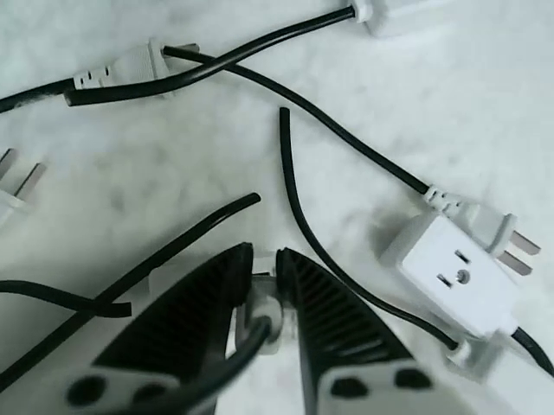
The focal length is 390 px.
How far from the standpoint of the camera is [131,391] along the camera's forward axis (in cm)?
7.1

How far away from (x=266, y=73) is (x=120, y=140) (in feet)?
0.224

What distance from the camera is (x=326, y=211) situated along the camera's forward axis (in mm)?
167

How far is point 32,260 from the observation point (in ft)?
0.494

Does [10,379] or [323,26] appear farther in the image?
[323,26]

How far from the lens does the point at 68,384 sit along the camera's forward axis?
71mm

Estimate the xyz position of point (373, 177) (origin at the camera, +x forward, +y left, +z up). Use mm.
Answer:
(172, -39, 13)

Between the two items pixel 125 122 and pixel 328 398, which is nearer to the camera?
pixel 328 398

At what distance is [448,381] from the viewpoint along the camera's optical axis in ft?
0.534

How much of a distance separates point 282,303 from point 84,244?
0.281 ft

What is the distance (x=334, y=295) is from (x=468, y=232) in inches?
3.22

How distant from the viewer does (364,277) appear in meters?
0.165

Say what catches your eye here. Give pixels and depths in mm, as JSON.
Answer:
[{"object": "white flat-pronged plug", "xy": [498, 234], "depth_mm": 161}, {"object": "white ribbed-collar plug", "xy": [131, 65], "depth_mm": 157}, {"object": "smooth white square outlet block", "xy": [450, 277], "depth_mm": 148}]

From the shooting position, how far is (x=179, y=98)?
0.548 ft

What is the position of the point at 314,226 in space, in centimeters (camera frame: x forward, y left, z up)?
(16.6, -1.3, -0.8)

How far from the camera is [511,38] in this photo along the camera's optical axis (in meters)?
0.191

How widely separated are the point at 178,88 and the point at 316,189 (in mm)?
69

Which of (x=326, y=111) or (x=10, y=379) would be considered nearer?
(x=10, y=379)
